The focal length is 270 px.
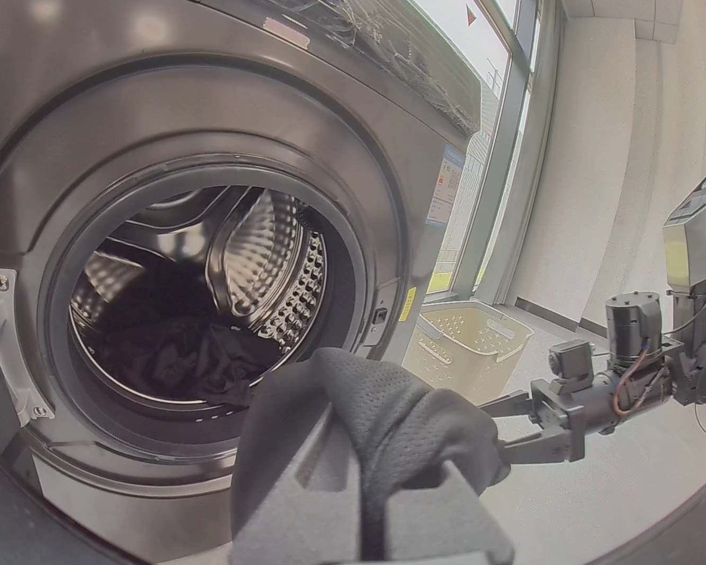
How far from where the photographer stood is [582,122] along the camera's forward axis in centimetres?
155.9

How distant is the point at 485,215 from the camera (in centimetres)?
184.5

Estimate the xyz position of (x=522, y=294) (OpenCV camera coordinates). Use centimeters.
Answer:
(141.3, 13.3, 207.3)

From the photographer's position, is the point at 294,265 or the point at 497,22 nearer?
the point at 294,265

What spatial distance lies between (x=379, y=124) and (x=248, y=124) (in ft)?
0.411

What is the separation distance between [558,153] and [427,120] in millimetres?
2316

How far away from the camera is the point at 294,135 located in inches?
7.85

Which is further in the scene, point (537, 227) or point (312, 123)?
point (537, 227)

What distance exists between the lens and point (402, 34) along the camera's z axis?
19.9cm

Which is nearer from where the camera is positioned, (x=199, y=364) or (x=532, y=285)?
(x=199, y=364)

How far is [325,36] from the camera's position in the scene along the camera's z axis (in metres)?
0.160

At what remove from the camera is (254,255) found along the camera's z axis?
0.554 m

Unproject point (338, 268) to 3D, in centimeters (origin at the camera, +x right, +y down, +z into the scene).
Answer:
(-1.8, -1.7, 33.0)

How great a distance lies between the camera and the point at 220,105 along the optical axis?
0.154 metres

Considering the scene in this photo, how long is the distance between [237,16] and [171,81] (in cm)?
6.1

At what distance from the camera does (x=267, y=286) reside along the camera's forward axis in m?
0.609

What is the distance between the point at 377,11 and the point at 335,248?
0.245m
